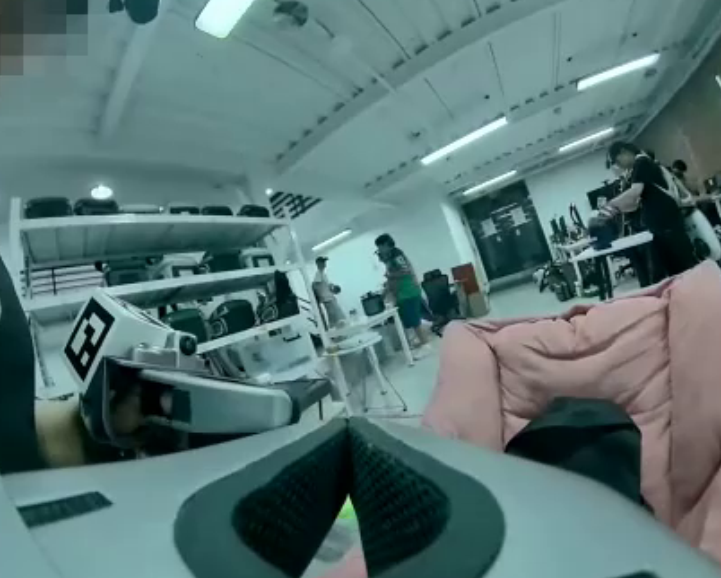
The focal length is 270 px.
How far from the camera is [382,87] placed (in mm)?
2256

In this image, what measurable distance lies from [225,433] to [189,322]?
1.840m

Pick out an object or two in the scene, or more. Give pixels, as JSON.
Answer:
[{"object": "backpack", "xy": [589, 440]}]

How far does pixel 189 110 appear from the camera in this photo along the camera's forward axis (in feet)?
5.963

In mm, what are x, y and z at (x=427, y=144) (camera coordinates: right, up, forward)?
(1043, 2205, 3790)

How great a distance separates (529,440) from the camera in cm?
38.3

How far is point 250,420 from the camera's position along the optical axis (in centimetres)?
14.5

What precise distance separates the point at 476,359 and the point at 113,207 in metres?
2.148

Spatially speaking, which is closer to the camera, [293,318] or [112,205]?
[112,205]

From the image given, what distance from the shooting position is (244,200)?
284.6cm

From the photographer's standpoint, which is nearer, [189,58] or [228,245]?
[189,58]

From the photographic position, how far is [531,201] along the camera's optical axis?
4777 mm

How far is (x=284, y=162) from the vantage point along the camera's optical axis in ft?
9.948

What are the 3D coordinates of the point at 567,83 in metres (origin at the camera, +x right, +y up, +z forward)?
(2.984, 2.899, 2.744)

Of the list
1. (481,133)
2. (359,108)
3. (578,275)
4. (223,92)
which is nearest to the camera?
(223,92)

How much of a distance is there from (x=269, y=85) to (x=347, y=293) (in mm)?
3828

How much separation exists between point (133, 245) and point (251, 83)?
161.4cm

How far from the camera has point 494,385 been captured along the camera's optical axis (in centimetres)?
58.1
